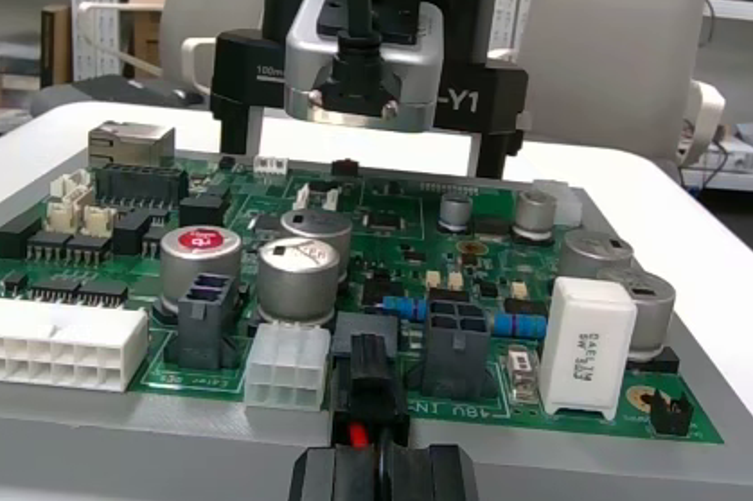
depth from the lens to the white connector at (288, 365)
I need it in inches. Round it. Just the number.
5

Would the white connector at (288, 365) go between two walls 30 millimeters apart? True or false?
True.

